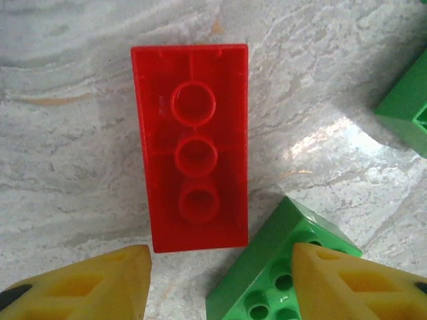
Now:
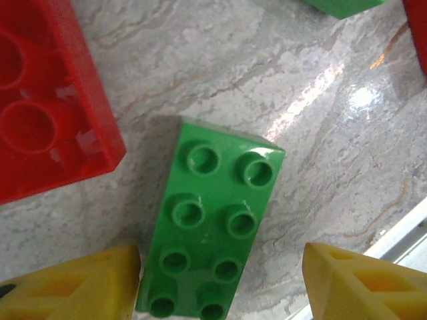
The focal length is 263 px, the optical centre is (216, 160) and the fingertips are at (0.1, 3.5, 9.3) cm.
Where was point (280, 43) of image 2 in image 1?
[371, 160]
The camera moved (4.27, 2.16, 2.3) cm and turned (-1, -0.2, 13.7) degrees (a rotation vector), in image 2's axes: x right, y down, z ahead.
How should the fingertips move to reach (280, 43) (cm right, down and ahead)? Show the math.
In image 1: (371, 160)
Lens distortion: small
With the camera's turn undone = (371, 160) rotated by (1, 0.2, -13.7) degrees = (367, 118)
Parallax in x = 367 − 280 = 87 px
Pixels from centre = 367 − 216 = 151 px
Depth = (focal length × move right − pixels from centre × move ahead) / parallax = (263 × 4.27 − 151 × 2.3) / 87 = (1123.01 − 347.3) / 87 = 775.71 / 87 = 8.9 cm
Right of the camera = (x − centre x) × depth / focal length = (280 − 216) × 8.9 / 263 = 2.2 cm
Down from the camera = (y − centre y) × depth / focal length = (43 − 160) × 8.9 / 263 = -4.0 cm
Offset = (right, down, depth) − fingertips = (2.2, -4.0, 8.9) − (0.1, 3.5, 9.3) = (2.1, -7.5, -0.4) cm
If I closed now, would that point be between the fingertips? no
